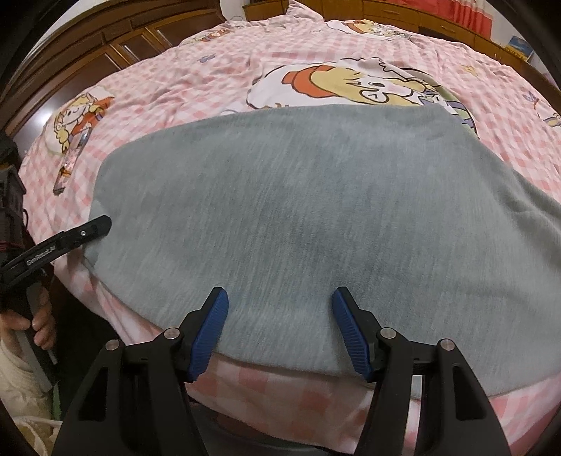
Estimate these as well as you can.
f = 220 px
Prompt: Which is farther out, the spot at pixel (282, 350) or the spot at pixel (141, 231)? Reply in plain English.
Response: For the spot at pixel (282, 350) versus the spot at pixel (141, 231), the deeper object is the spot at pixel (141, 231).

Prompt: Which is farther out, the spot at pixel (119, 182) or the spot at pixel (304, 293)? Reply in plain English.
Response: For the spot at pixel (119, 182) versus the spot at pixel (304, 293), the deeper object is the spot at pixel (119, 182).

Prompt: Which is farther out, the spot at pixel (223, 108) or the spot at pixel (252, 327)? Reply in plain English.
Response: For the spot at pixel (223, 108) versus the spot at pixel (252, 327), the deeper object is the spot at pixel (223, 108).

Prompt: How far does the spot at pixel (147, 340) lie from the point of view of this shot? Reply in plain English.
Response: In camera coordinates, the spot at pixel (147, 340) has a depth of 136 millimetres.

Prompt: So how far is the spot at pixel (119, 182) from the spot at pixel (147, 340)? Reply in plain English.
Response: Measured in 3D, the distance from the spot at pixel (119, 182) to the spot at pixel (147, 340) is 157 millimetres.

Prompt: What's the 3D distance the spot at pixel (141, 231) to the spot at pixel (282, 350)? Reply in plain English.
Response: From the spot at pixel (141, 231) to the spot at pixel (282, 350) it is 139 millimetres.

